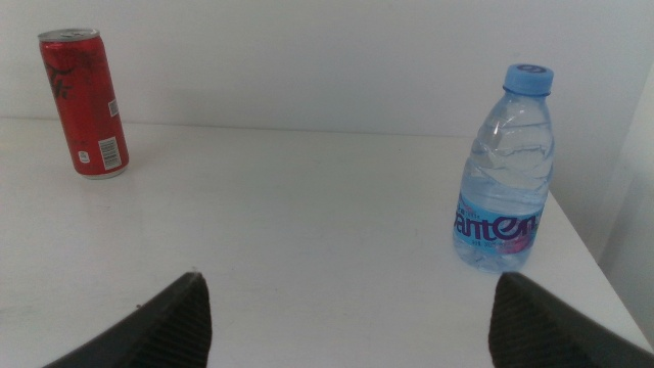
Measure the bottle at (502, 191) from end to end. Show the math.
Actual span: about 16.5 cm
Edges: (485, 271), (531, 65)
Span in pixels = sqrt((531 - 485)^2 + (271 - 65)^2) = 211 px
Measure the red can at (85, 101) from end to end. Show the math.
Actual span: about 15.4 cm
Edges: (67, 29), (104, 177)
Span in pixels = sqrt((104 - 67)^2 + (177 - 29)^2) = 153 px
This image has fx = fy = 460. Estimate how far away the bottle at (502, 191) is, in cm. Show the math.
Depth = focal length * actual span / span in pixels = 460 * 16.5 / 211 = 36.0 cm
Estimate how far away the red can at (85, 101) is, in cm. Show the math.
Depth = focal length * actual span / span in pixels = 460 * 15.4 / 153 = 46.3 cm
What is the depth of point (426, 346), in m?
0.32
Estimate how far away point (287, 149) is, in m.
0.58
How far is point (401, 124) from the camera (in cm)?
63.7
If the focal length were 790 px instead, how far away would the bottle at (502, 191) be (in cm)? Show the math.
Depth = focal length * actual span / span in pixels = 790 * 16.5 / 211 = 61.8 cm
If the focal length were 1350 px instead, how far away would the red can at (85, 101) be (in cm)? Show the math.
Depth = focal length * actual span / span in pixels = 1350 * 15.4 / 153 = 135.9 cm
